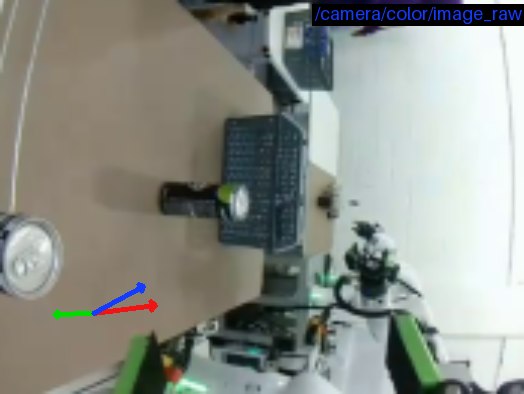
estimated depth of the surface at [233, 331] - 2.94 m.
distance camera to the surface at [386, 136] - 4.21 m.
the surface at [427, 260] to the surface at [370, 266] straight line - 3.20 m.
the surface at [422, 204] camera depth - 3.99 m.
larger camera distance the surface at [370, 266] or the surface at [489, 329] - The surface at [489, 329].
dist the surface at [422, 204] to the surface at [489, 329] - 1.42 m.
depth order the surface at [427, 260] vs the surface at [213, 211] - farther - The surface at [427, 260].
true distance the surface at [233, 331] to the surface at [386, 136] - 2.54 m.
